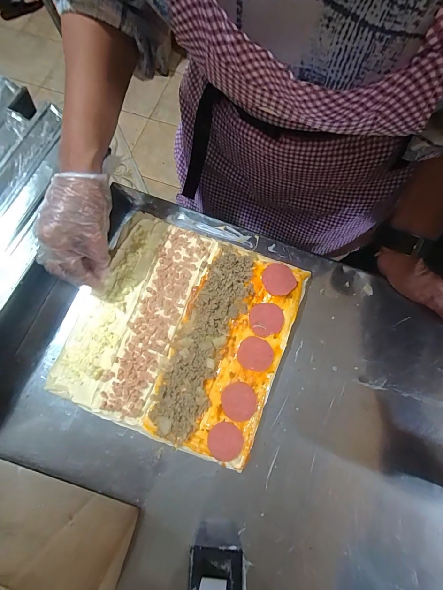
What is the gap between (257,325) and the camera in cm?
37.3

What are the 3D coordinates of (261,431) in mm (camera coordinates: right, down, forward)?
(48, 167, 370)

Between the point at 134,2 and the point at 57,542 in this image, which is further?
the point at 134,2

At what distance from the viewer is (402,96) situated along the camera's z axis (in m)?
0.21

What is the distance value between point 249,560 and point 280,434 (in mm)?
136

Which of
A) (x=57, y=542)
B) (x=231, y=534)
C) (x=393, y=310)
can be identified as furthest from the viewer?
(x=393, y=310)

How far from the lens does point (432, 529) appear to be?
337 mm

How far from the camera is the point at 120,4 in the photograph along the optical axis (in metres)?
0.28

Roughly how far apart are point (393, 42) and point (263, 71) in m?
0.08

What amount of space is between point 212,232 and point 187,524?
1.179ft

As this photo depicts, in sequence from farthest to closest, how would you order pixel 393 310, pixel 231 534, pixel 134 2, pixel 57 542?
pixel 393 310
pixel 231 534
pixel 134 2
pixel 57 542

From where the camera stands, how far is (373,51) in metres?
0.20

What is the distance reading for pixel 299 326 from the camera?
15.50 inches

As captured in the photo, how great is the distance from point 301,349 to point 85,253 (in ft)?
0.92

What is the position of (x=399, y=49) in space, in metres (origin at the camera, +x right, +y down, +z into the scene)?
(0.111, -0.154, 0.190)

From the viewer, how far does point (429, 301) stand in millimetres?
366

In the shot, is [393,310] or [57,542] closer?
[57,542]

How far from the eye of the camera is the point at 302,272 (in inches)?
15.26

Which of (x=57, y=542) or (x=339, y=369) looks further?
(x=339, y=369)

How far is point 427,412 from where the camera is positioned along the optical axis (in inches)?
14.38

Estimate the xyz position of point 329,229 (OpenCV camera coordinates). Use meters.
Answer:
(0.184, -0.113, 0.518)

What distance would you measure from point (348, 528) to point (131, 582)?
0.24m

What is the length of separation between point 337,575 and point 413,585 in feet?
0.27
